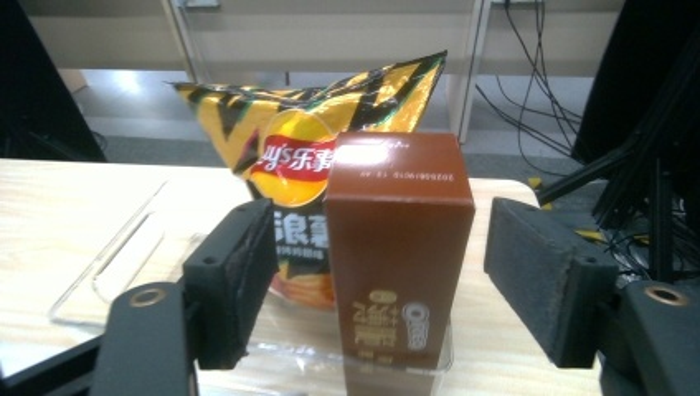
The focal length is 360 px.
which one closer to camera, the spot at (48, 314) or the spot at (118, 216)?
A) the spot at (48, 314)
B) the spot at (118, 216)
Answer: A
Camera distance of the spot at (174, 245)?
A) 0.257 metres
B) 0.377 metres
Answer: B
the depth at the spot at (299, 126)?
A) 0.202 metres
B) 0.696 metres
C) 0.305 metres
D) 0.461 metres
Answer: A
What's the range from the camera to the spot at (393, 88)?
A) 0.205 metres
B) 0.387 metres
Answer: A
